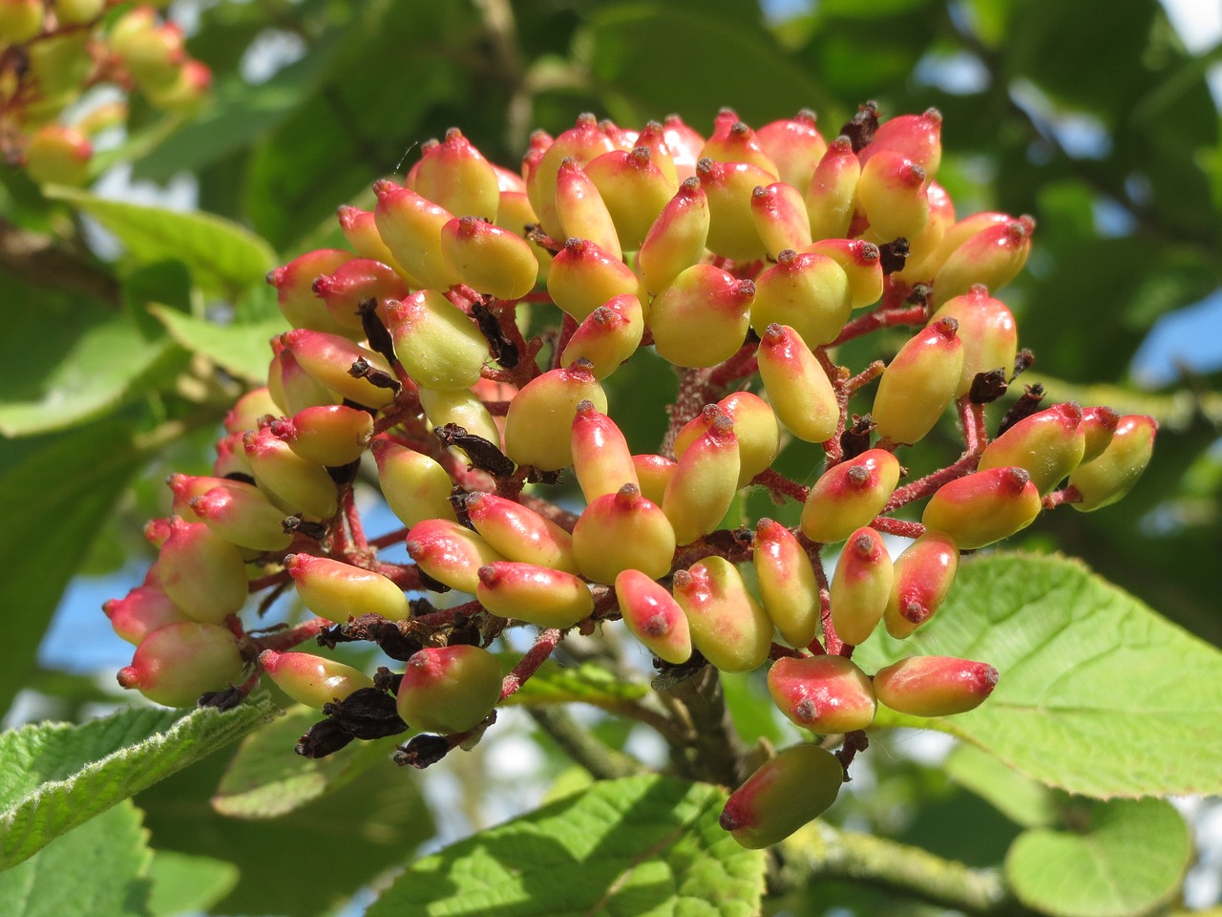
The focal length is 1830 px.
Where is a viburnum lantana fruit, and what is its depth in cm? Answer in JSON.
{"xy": [575, 466], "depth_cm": 11.7}
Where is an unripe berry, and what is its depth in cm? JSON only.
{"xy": [704, 480], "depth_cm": 11.5}
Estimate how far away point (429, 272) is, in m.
0.127
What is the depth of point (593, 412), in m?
0.116
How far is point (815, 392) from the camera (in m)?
0.121
